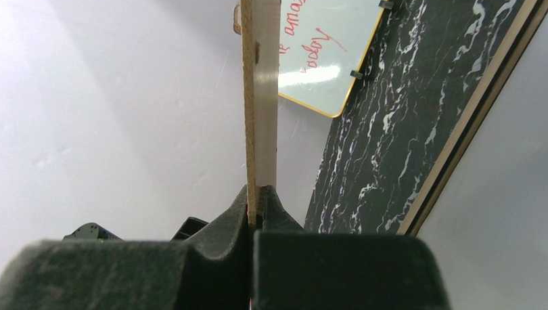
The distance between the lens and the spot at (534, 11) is 31.7 centimeters.
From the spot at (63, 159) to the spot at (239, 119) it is 47.2 centimeters.
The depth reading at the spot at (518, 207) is 30.2 centimeters.
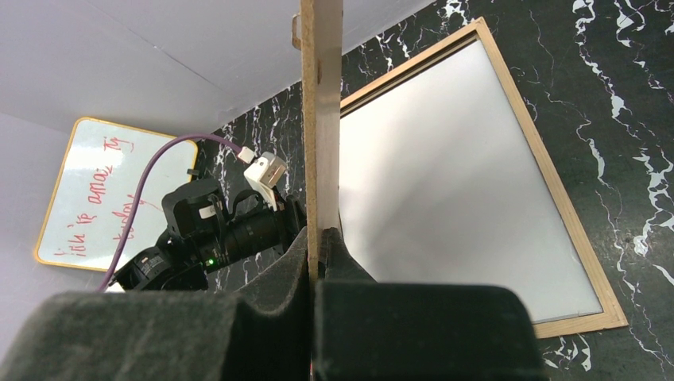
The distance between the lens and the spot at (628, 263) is 35.4 centimeters.
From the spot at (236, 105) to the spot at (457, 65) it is 51.9 centimeters.
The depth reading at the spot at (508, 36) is 49.4 centimeters.
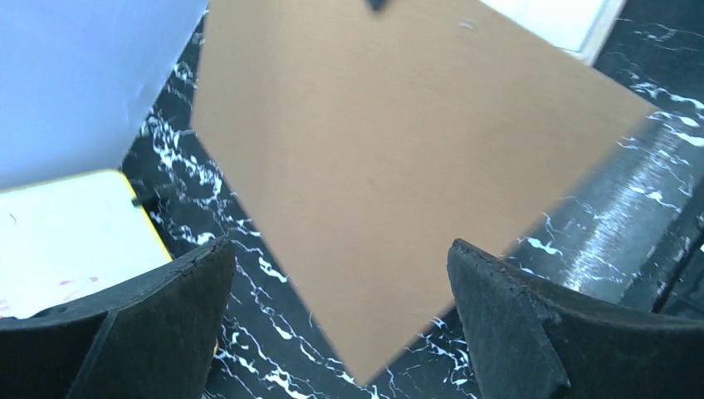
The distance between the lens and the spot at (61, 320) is 6.5 centimeters.
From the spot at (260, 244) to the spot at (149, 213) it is 21.9 centimeters.
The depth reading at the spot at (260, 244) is 50.2 centimeters.
